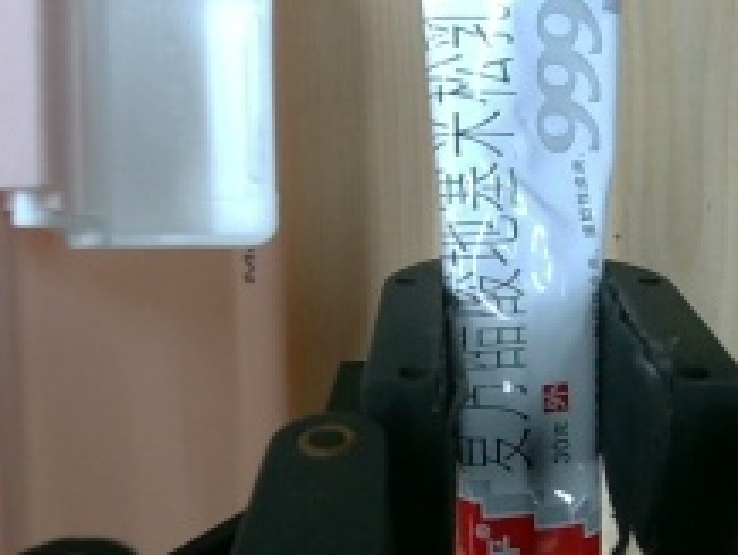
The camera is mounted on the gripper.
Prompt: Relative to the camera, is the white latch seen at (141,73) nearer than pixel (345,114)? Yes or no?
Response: Yes.

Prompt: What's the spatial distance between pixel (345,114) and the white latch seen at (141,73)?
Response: 111 mm.

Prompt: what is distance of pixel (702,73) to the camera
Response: 196 mm.

